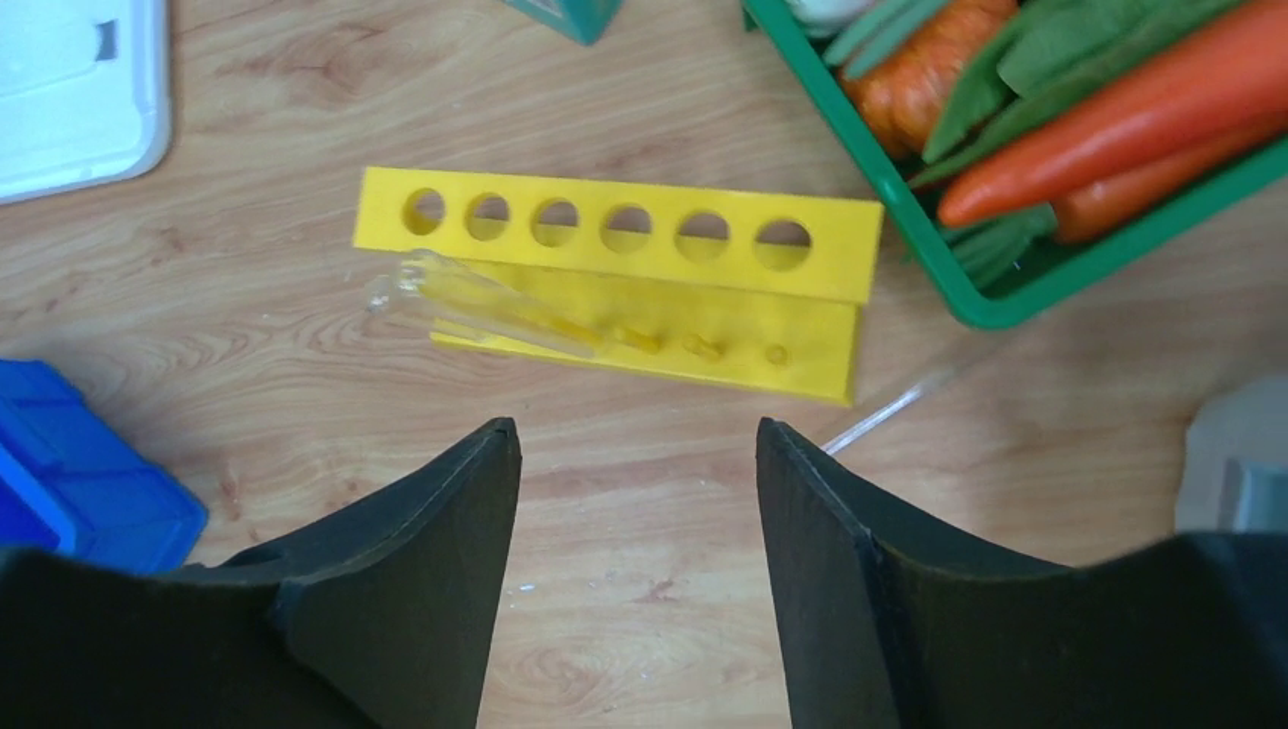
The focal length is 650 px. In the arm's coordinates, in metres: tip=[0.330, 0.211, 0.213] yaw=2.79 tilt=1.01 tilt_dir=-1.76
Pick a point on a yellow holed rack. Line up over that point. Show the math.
Yellow holed rack: at (690, 319)
Spot straight below the gripper: (729, 434)
Gap right in the picture: about -0.017 m
Gap up in the picture: about 0.059 m
Picture right, in the arm's axes = (cos(yaw), sin(yaw)) = (cos(2.79), sin(2.79)) = (-0.939, 0.344)
Picture up, in the arm's axes = (-sin(yaw), cos(yaw)) = (-0.344, -0.939)
Move = gap right * picture right + gap up * picture up = -0.017 * (-0.939, 0.344) + 0.059 * (-0.344, -0.939) = (-0.004, -0.061) m
New position = tip + move = (0.330, 0.211) + (-0.004, -0.061) = (0.326, 0.150) m
Distance to move = sqrt((-0.004)^2 + (-0.061)^2) = 0.061 m
Lined up already (within 0.02 m)? 0.061 >= 0.02, so no
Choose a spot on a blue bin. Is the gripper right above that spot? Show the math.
Blue bin: at (96, 508)
Spot straight below the gripper: (729, 434)
Gap right in the picture: about -0.342 m
Gap up in the picture: about -0.038 m
Picture right, in the arm's axes = (cos(yaw), sin(yaw)) = (cos(2.79), sin(2.79)) = (-0.939, 0.344)
Picture up, in the arm's axes = (-sin(yaw), cos(yaw)) = (-0.344, -0.939)
Move = gap right * picture right + gap up * picture up = -0.342 * (-0.939, 0.344) + (-0.038) * (-0.344, -0.939) = (0.334, -0.082) m
New position = tip + move = (0.330, 0.211) + (0.334, -0.082) = (0.664, 0.129) m
Distance to move = sqrt(0.334^2 + (-0.082)^2) = 0.344 m
Lined up (within 0.02 m)? 0.344 >= 0.02, so no
